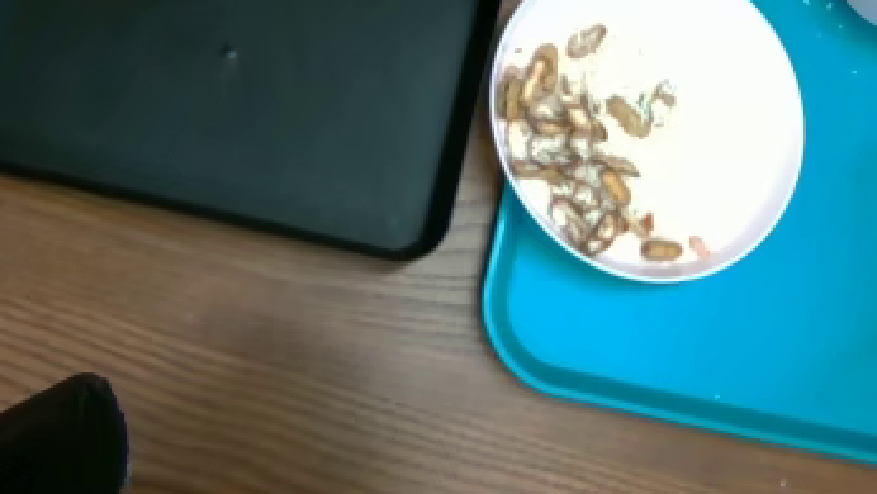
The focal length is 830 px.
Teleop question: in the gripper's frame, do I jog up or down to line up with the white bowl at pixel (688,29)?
down
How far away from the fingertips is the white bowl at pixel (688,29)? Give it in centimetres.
40.5 centimetres
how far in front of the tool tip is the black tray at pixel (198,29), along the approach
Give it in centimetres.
35.0 centimetres
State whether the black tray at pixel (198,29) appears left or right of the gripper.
left
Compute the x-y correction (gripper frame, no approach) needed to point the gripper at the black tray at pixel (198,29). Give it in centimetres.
left: 17.2 centimetres, down: 7.2 centimetres
